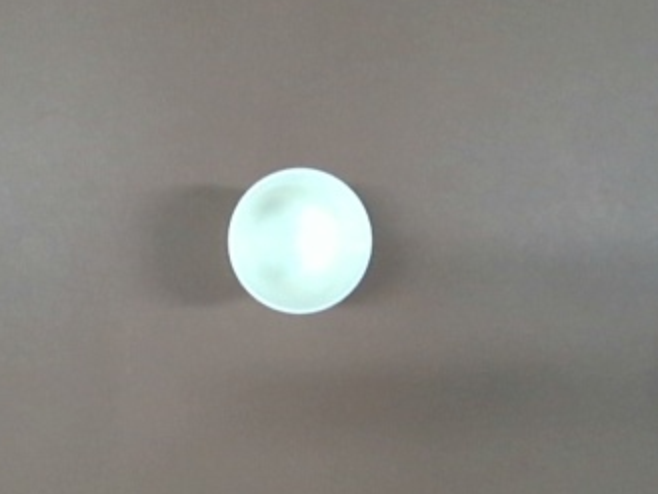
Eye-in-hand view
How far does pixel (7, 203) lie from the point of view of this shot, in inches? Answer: I'd estimate 18.4 inches.
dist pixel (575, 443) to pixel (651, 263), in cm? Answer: Looks like 13.0 centimeters.
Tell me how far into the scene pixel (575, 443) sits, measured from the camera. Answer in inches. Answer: Estimated at 20.9 inches.
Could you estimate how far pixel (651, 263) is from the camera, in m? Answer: Estimated at 0.538 meters.
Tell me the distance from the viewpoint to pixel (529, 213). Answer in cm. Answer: Close to 52.3 centimeters.
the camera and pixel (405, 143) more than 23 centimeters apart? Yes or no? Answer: yes
